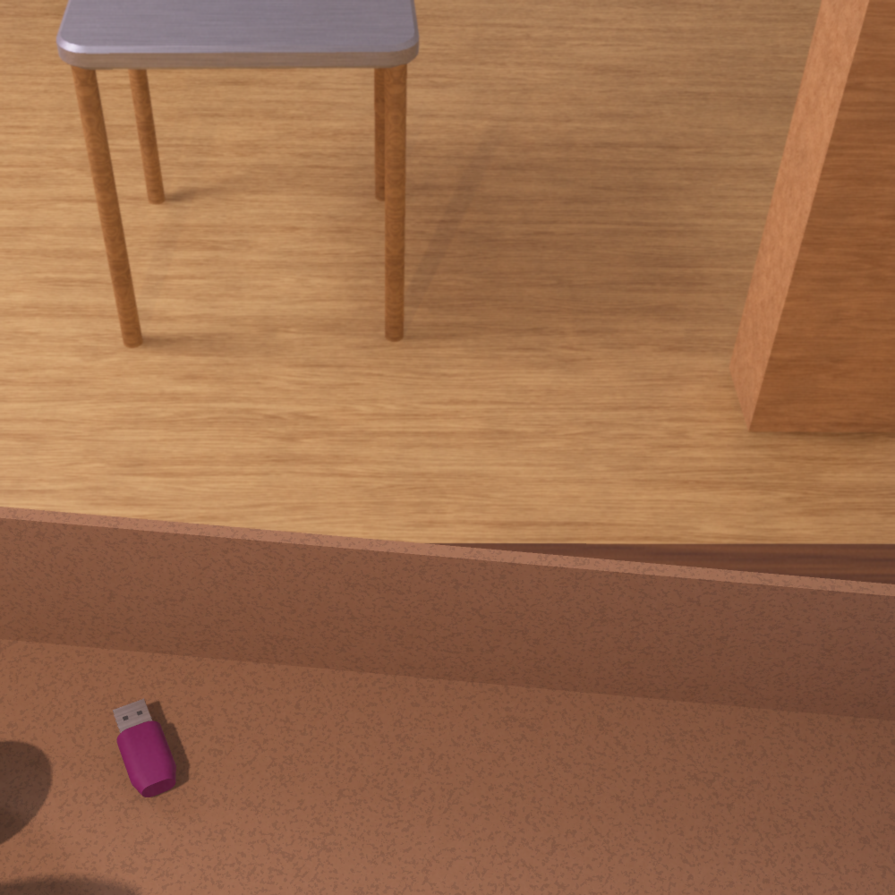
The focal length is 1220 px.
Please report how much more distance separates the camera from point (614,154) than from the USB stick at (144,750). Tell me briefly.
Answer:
Point (614,154) sits 177.4 centimeters further back.
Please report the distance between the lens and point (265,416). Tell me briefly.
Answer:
Close to 166.9 centimeters.
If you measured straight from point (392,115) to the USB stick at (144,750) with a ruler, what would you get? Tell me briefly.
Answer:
It's about 122.9 centimeters.
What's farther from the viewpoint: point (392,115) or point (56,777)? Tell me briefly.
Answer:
That would be point (392,115).
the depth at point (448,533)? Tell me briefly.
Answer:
152.4 centimeters.
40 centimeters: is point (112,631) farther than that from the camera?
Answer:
yes
